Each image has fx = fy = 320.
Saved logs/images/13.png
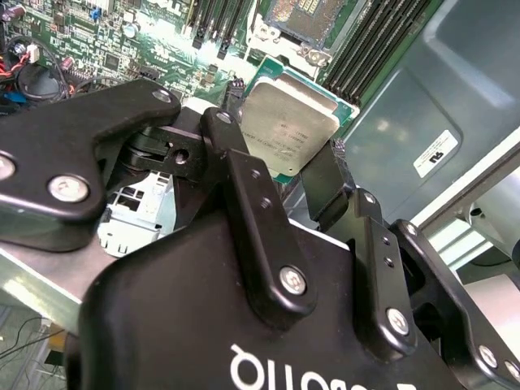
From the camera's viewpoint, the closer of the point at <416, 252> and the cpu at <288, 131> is the point at <416, 252>.
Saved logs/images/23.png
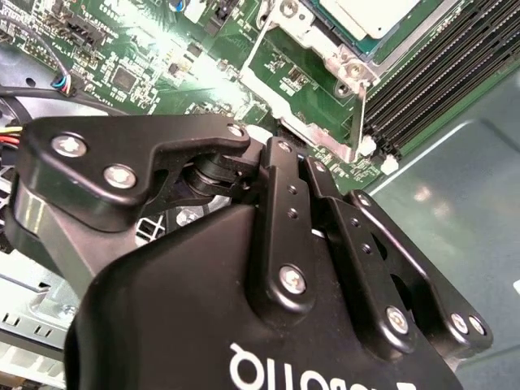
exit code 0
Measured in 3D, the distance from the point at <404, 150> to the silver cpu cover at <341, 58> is 0.073 metres.
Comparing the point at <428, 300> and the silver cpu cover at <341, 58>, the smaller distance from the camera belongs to the point at <428, 300>.
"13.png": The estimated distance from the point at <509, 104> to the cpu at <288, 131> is 0.119 metres.
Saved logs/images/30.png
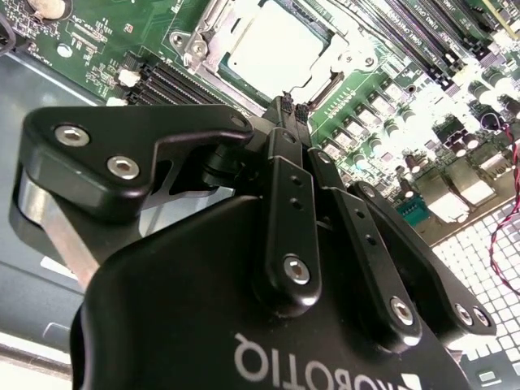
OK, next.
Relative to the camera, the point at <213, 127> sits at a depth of 0.109 metres.
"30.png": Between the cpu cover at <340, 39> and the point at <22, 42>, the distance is 0.181 metres.
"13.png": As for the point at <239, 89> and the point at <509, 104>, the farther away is the point at <509, 104>.
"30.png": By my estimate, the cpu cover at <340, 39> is 0.170 metres from the camera.
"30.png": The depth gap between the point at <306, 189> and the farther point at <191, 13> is 0.071 metres.
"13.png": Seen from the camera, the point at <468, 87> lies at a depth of 0.193 metres.
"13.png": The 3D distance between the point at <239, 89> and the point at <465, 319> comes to 0.117 metres.
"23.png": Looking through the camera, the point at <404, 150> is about 0.200 metres away.
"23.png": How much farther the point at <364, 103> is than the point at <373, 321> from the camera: 0.111 metres.
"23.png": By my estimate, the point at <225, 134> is 0.115 metres from the camera.
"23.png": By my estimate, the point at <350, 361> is 0.068 metres from the camera.
